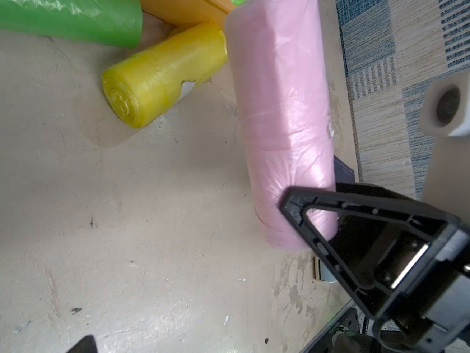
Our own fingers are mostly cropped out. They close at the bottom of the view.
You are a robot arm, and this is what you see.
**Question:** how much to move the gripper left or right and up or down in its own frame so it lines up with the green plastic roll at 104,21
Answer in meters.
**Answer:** It's 0.085 m left and 0.124 m up.

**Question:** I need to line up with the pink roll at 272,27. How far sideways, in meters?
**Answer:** Approximately 0.030 m right.

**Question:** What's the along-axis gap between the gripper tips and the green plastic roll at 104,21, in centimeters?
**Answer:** The green plastic roll at 104,21: 16.2 cm.

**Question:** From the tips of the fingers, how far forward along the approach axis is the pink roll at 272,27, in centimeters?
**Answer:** That'd be 9.4 cm.

